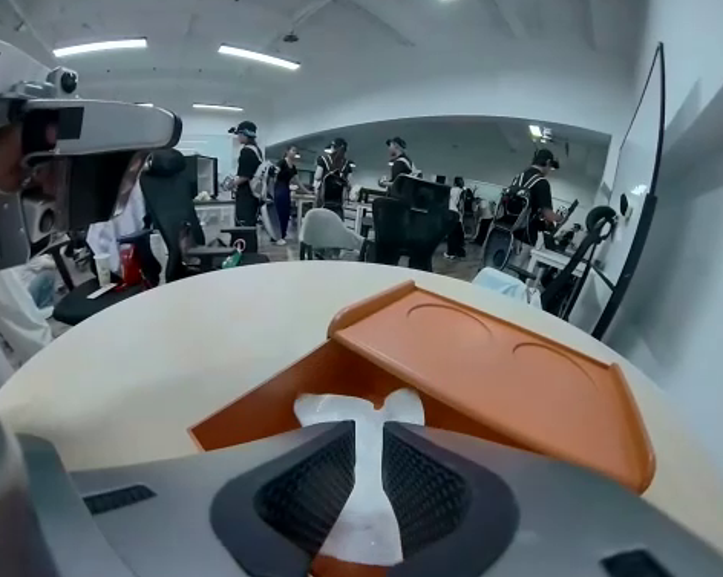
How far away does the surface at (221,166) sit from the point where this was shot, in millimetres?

5258 mm

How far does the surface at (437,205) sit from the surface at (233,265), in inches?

47.0 in

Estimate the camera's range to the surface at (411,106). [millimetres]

2760 mm

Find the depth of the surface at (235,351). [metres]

0.273 m

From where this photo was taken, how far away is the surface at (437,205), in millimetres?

1196 mm

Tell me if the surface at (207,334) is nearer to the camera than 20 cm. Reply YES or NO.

NO

